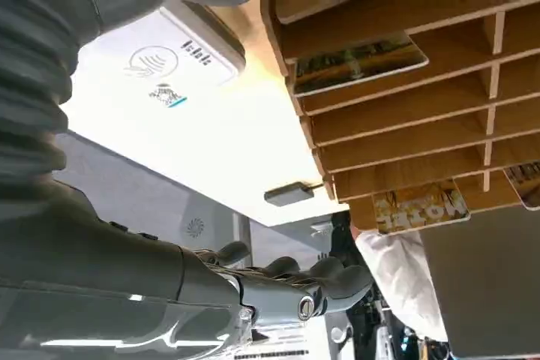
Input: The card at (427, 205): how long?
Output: It's about 2.1 inches long.
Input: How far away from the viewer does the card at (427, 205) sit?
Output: Its depth is about 8.1 inches.
